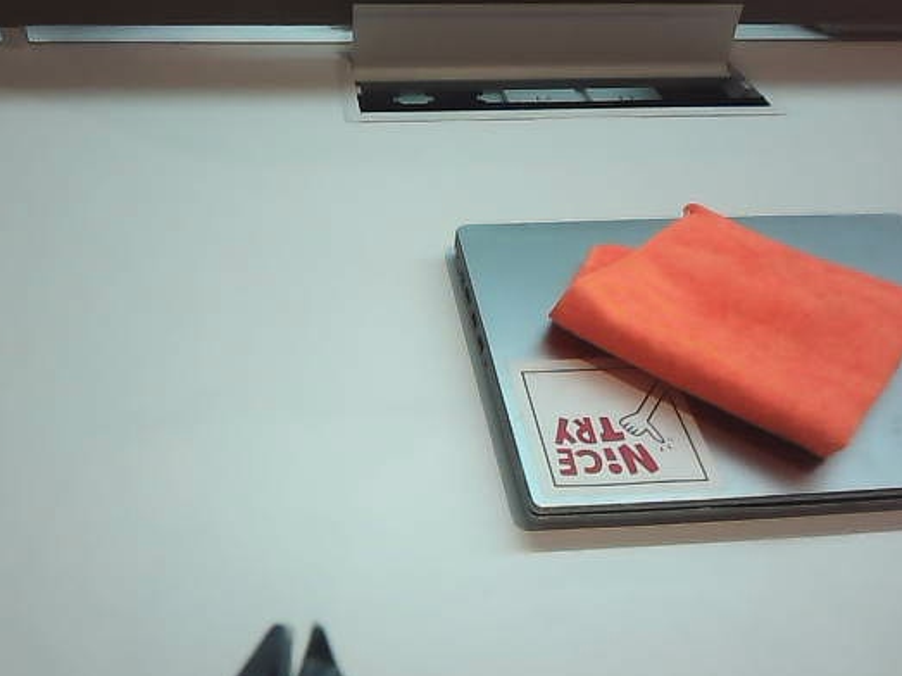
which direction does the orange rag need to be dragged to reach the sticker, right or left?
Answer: left
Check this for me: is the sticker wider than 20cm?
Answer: no
